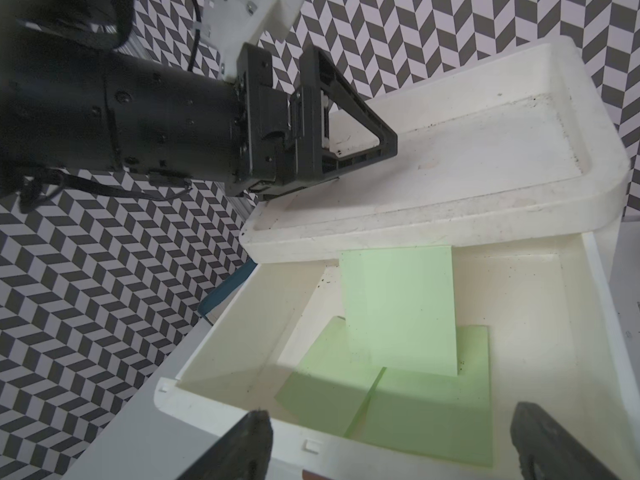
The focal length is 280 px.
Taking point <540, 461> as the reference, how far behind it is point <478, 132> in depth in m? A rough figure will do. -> approximately 0.17 m
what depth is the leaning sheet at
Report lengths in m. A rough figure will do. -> approximately 0.19 m
